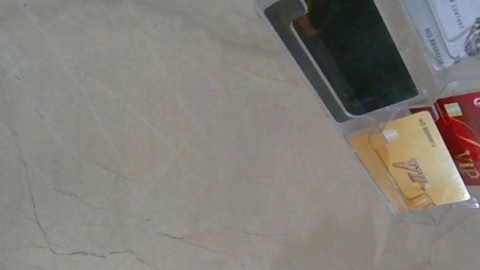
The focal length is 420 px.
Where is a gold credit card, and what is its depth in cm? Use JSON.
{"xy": [410, 149], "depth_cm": 27.3}
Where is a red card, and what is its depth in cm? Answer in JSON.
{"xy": [473, 124], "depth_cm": 26.5}
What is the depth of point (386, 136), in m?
0.270
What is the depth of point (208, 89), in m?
0.218
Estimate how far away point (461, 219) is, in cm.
38.7
